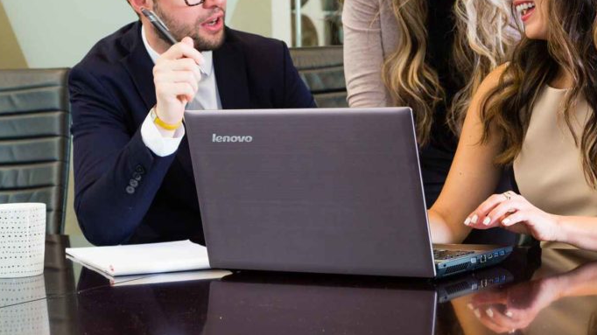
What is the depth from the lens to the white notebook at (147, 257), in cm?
156.1
